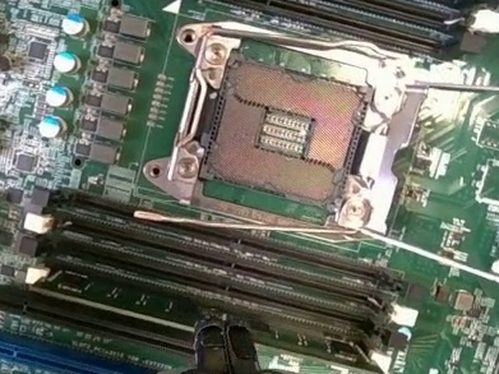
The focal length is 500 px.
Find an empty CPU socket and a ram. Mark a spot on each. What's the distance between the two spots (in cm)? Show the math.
Empty CPU socket: pixel (282, 130), depth ≈ 20.2 cm
Ram: pixel (128, 296), depth ≈ 19.5 cm
Gap in the image plane ≈ 8.9 cm
Depth gap = 20.2 - 19.5 = 0.7 cm
Straight-line distance = √(gap in the image plane² + depth gap²) = √(8.9² + 0.7²) = 8.9 cm
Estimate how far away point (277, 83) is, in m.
0.20
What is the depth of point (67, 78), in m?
0.20
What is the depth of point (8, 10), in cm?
20.2
